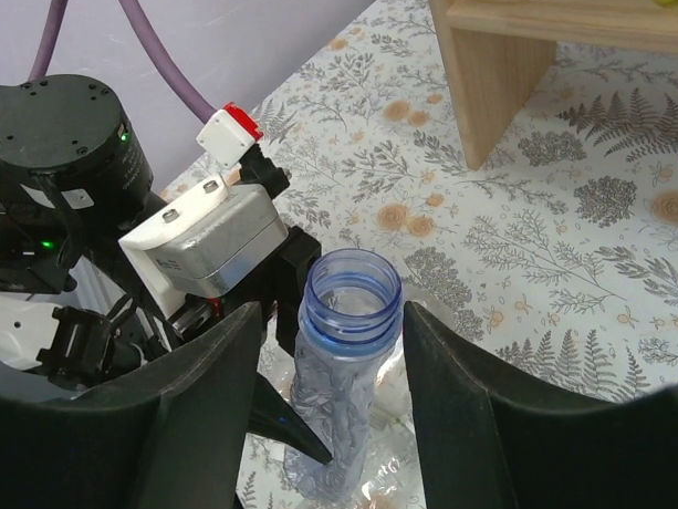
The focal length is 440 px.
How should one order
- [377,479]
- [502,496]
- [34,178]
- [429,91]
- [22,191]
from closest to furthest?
[502,496], [34,178], [22,191], [377,479], [429,91]

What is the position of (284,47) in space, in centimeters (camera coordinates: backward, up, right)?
(-77.5, 37.1, -9.7)

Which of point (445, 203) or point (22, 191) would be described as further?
point (445, 203)

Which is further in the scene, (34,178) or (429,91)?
(429,91)

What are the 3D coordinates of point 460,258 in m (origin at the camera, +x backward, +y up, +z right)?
(-0.483, -0.004, 0.135)

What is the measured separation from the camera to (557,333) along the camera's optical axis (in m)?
0.408

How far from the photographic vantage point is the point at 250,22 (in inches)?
28.19

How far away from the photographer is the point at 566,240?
447 millimetres

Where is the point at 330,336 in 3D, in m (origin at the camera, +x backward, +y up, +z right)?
(-0.129, -0.024, -0.003)

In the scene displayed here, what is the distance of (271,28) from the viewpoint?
741 mm

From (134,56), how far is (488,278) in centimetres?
59.2

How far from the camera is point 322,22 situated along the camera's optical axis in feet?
2.595

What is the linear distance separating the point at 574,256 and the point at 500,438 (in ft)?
1.415

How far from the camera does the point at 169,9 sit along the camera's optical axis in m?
0.636

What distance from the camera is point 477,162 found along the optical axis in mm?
517

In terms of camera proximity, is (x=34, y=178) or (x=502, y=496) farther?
(x=34, y=178)

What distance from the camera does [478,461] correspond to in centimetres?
7.2

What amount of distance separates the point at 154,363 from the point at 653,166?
523 mm

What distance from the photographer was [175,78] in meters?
0.168

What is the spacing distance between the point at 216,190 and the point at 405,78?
0.568 m

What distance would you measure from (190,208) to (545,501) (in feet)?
0.456

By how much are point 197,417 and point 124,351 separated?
0.520 m

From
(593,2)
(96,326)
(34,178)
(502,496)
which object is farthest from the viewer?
(96,326)
